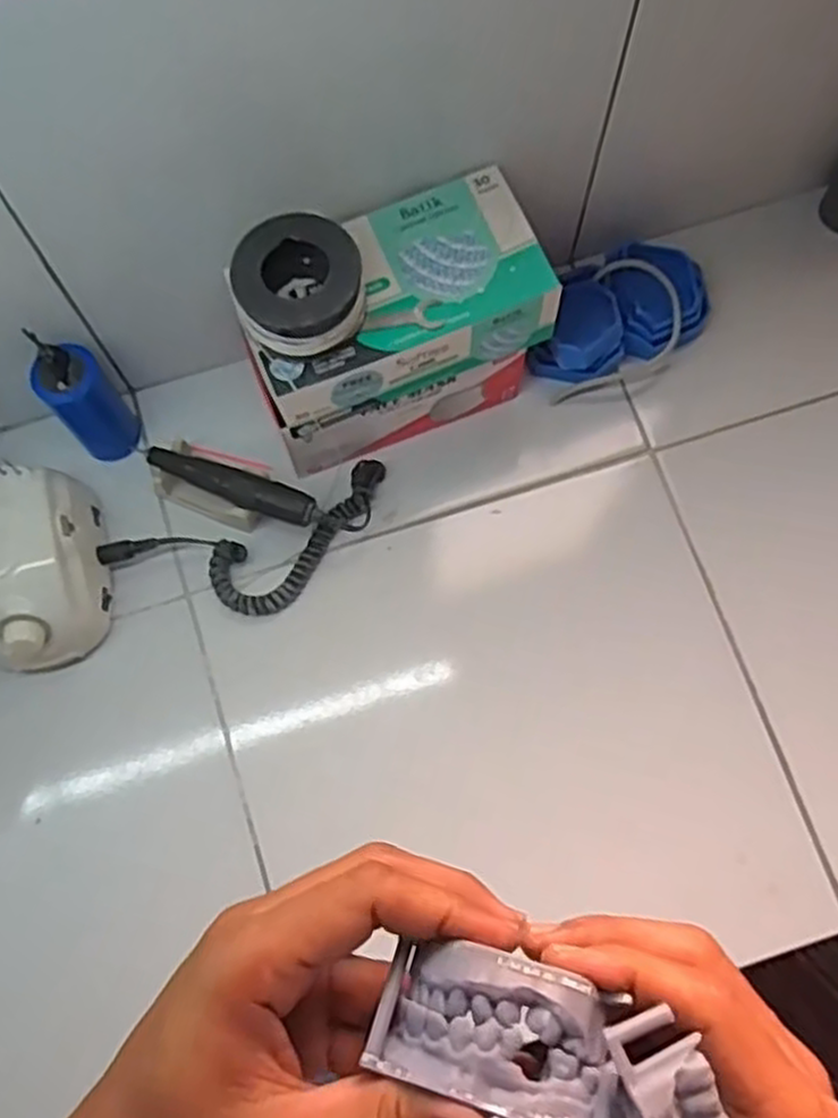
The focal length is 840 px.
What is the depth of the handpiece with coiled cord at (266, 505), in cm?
67.1
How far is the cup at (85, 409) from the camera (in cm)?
65.4
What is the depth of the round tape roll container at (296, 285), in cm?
55.4
